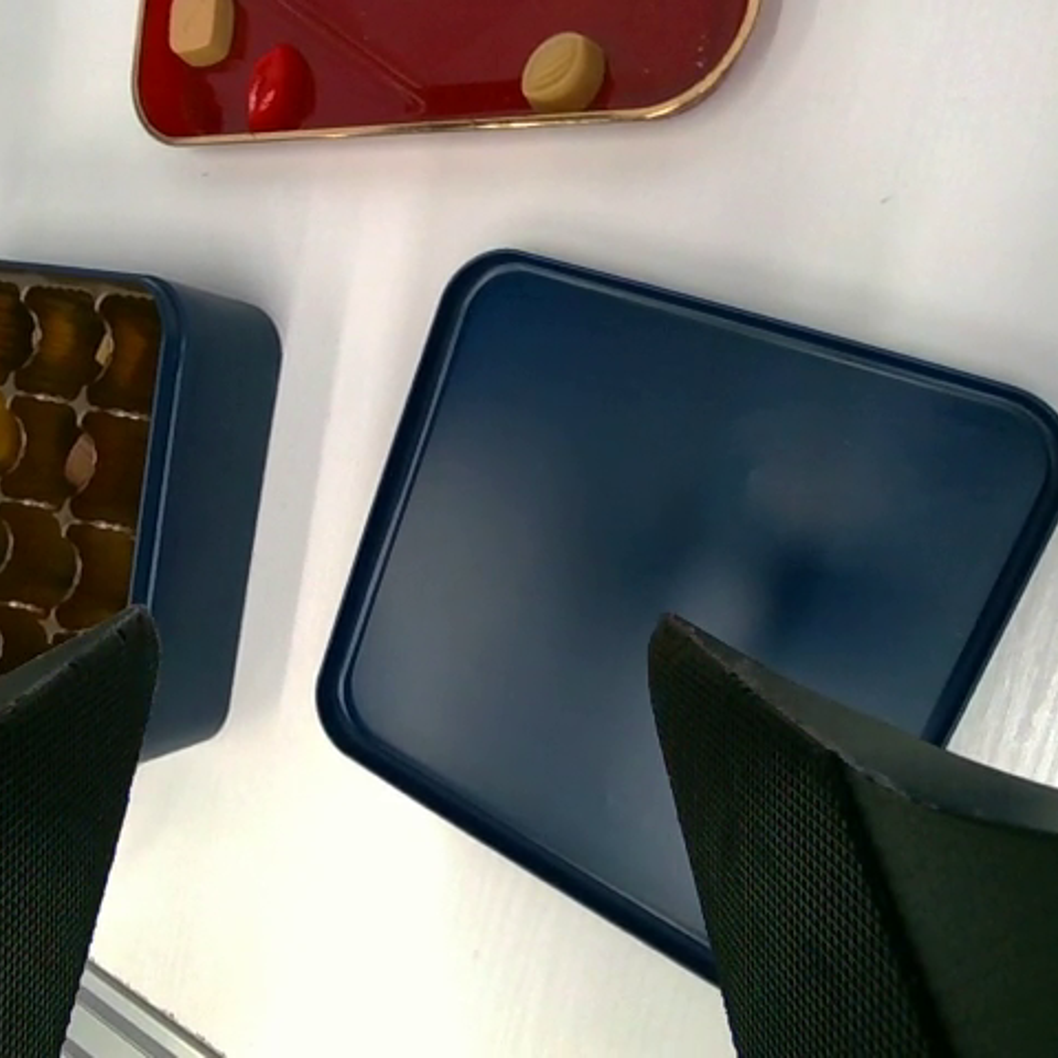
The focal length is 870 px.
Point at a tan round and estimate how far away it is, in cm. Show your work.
Location: (567, 71)
Edge pixels: (523, 72), (605, 72)
Span in pixels = 605 - 523 = 82 px
Physical span ≈ 2.5 cm
Depth = focal length × physical span / span in pixels = 870 × 2.5 / 82 = 26.5 cm
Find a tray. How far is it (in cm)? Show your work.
Location: (620, 452)
Edge pixels: (371, 519), (956, 714)
Span in pixels = √((956 - 371)² + (714 - 519)²) = 617 px
Physical span ≈ 18.9 cm
Depth = focal length × physical span / span in pixels = 870 × 18.9 / 617 = 26.6 cm
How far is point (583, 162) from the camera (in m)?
0.276
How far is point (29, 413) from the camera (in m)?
0.343
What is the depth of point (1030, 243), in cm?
21.9
